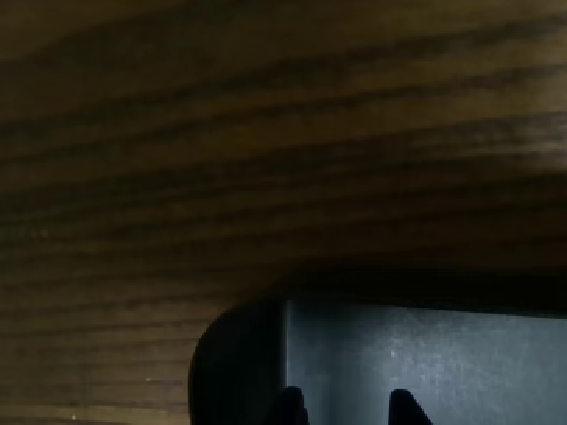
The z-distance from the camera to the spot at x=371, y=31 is 12.5 centimetres.
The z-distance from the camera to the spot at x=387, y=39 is 12.5 centimetres.
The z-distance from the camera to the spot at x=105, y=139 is 14.5 centimetres.
